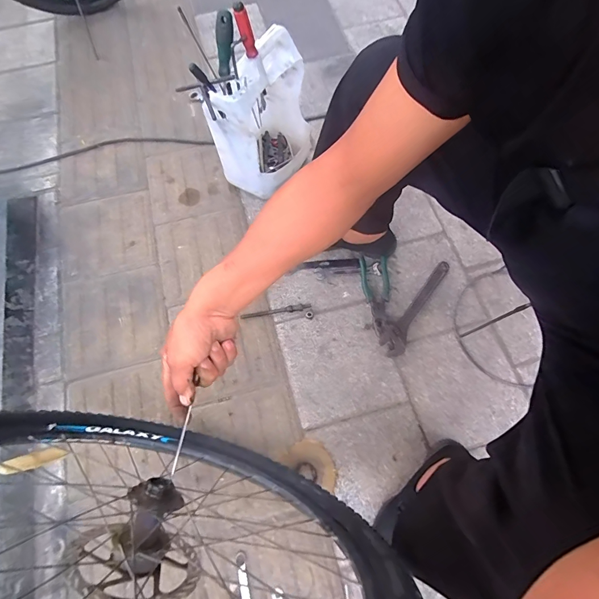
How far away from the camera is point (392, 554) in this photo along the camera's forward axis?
471mm

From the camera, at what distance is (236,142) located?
822 mm

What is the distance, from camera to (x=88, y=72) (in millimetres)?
1111

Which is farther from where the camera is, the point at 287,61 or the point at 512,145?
the point at 287,61

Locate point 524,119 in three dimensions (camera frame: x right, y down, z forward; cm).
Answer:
(15.4, -12.3, 24.3)

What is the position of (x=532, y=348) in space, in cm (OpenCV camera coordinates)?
(53.5, 11.2, 83.5)

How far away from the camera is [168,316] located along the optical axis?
869 mm

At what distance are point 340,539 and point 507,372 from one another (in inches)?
21.05

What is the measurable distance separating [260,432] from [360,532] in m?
0.304

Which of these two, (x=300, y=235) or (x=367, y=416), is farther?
(x=367, y=416)

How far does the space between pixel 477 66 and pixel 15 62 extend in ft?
4.991

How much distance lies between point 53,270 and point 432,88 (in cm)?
97.1

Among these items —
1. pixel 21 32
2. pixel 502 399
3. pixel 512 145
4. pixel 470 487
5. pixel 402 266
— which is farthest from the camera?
pixel 21 32

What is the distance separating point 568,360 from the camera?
446mm

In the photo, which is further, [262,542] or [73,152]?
[73,152]

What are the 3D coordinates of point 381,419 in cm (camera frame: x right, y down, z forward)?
(17.8, 26.0, 78.6)

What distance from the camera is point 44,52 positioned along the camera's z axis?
1.160 m

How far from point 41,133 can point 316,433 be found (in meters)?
1.176

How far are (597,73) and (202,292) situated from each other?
38.9 centimetres

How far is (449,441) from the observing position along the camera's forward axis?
2.498 feet

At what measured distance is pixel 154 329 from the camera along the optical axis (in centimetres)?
85.9

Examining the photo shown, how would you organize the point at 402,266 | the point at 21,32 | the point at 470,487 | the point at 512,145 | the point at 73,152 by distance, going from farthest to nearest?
the point at 21,32 > the point at 73,152 > the point at 402,266 > the point at 470,487 > the point at 512,145

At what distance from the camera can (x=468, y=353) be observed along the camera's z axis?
33.02 inches
